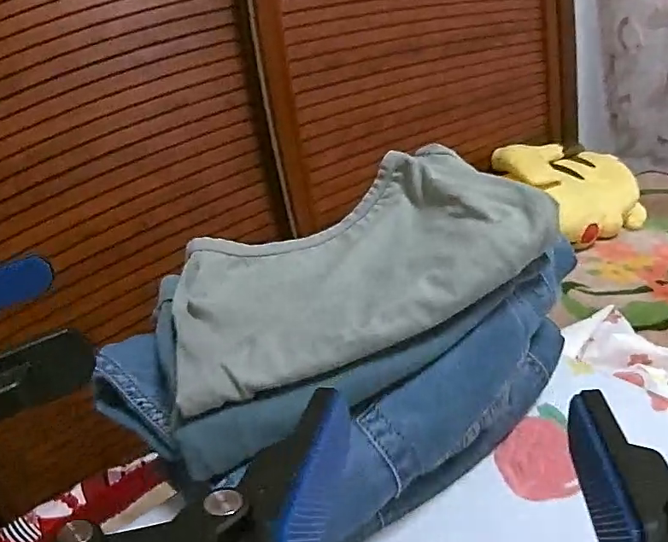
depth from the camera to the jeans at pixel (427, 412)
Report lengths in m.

0.257 m

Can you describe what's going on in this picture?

A stack of folded clothes, with a grey-green garment on top and blue denim below, sits in front of brown slatted wooden doors. Black and blue gripper parts reach in from the bottom and left edges. Behind the stack, a yellow soft toy rests on a floral-patterned fabric.

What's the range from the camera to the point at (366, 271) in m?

0.297 m

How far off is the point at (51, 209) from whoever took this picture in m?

0.655 m

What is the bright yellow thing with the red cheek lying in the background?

A yellow plush toy

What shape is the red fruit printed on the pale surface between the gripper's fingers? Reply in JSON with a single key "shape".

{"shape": "roundish"}

